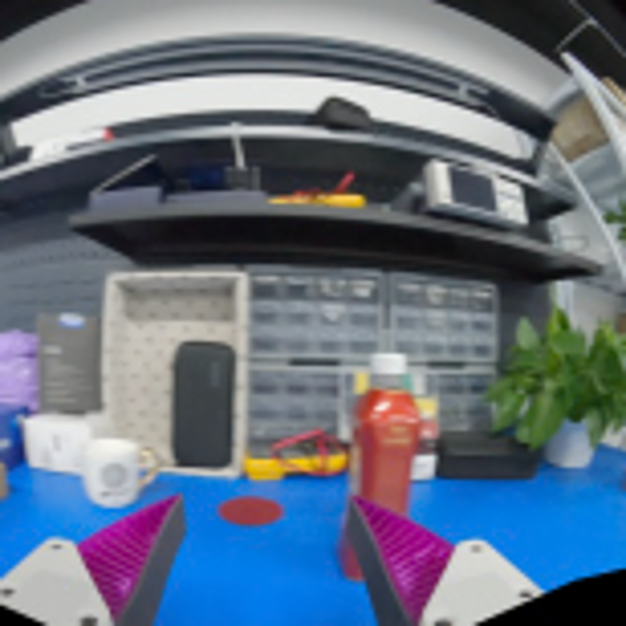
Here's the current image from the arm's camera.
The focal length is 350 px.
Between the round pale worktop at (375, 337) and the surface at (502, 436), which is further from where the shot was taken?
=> no round pale worktop in this image
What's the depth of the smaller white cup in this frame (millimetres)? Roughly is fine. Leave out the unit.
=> 370
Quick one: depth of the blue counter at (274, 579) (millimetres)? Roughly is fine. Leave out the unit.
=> 270
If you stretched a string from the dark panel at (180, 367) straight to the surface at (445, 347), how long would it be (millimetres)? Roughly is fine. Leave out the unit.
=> 535
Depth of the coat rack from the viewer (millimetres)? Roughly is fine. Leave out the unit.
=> not in frame
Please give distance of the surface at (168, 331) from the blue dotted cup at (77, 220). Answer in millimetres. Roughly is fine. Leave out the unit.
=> blue dotted cup not visible
